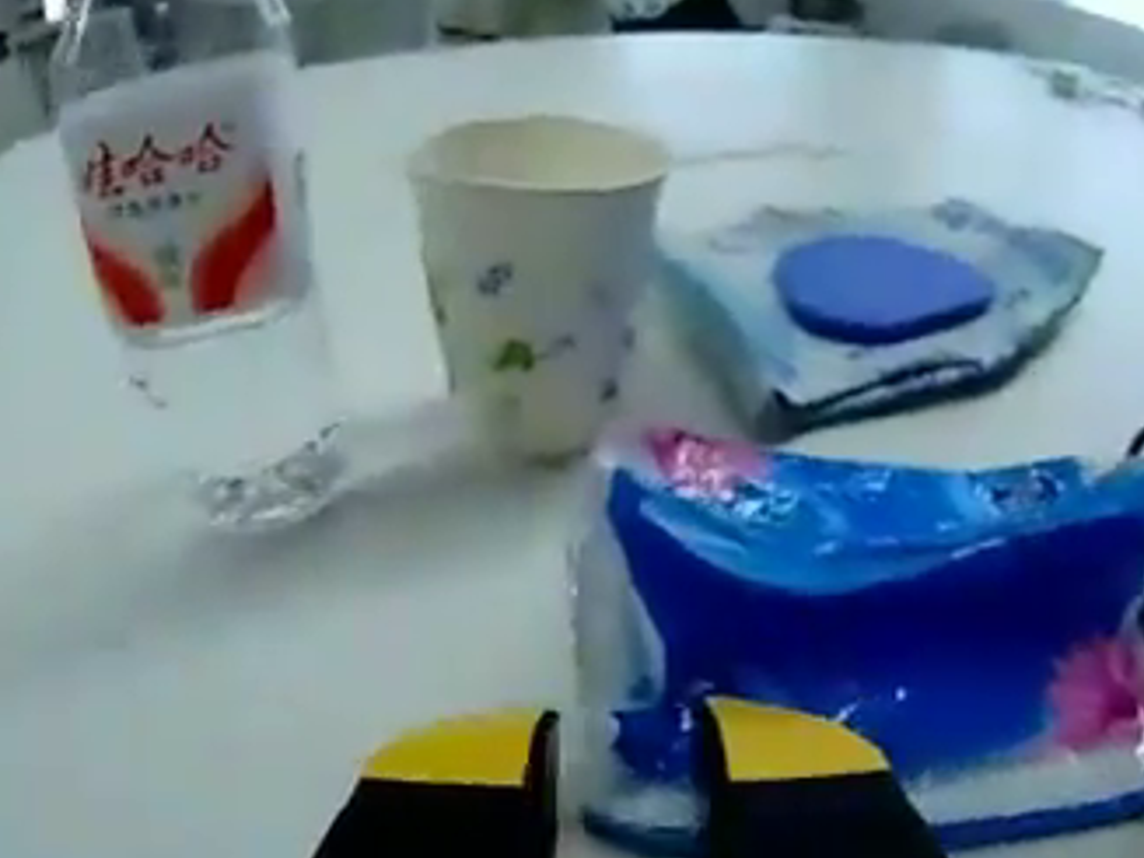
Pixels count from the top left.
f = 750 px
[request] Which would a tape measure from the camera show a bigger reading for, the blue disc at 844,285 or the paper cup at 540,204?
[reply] the blue disc
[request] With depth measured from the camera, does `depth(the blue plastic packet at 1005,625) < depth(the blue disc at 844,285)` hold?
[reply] yes
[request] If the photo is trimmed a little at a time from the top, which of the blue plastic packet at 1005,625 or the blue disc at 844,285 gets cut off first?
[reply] the blue disc
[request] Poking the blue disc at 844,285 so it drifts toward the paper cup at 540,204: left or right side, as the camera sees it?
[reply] right
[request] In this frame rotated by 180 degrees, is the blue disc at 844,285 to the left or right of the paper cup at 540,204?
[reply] left
